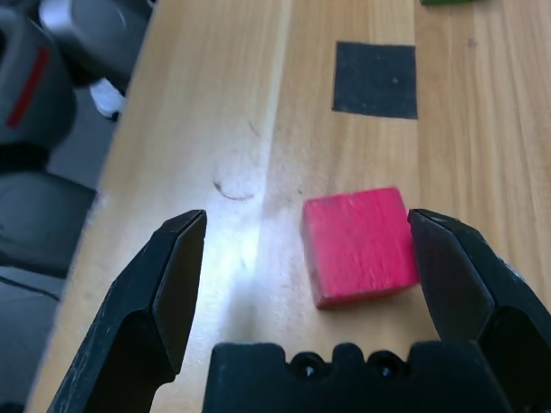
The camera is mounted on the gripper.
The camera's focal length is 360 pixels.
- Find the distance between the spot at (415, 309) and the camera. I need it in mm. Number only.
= 162
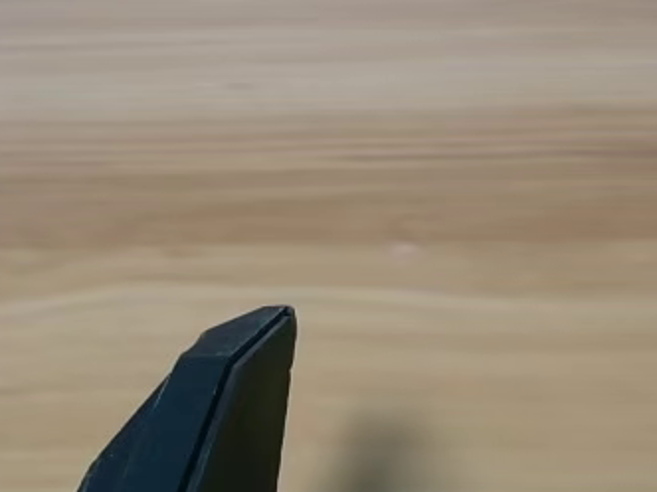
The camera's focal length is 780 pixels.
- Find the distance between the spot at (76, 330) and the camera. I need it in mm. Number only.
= 179
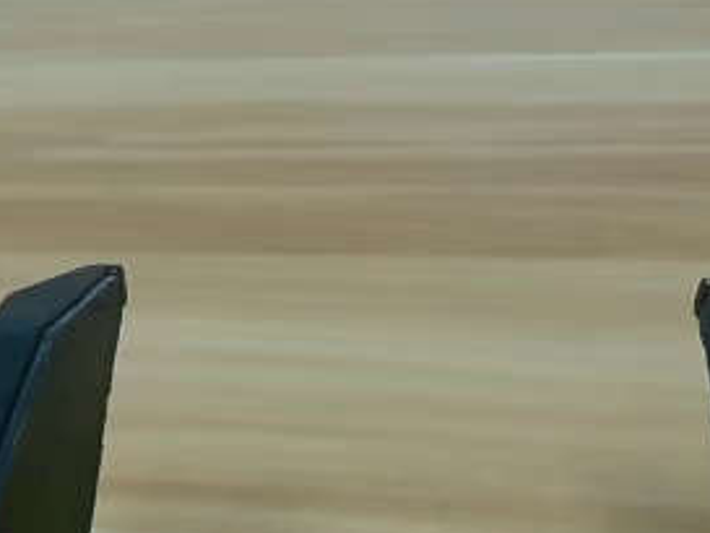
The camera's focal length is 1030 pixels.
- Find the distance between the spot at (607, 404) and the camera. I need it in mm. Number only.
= 192
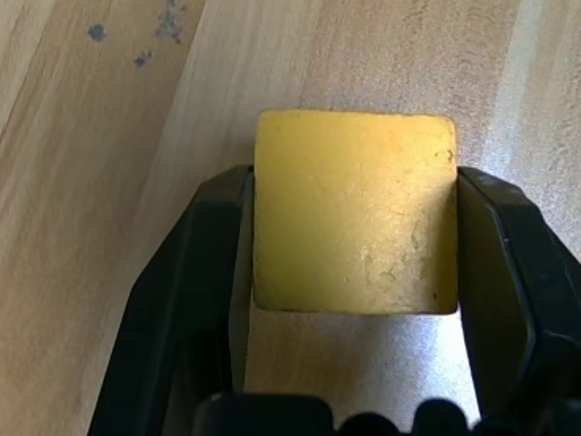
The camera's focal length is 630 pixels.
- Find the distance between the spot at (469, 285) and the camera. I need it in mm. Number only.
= 110
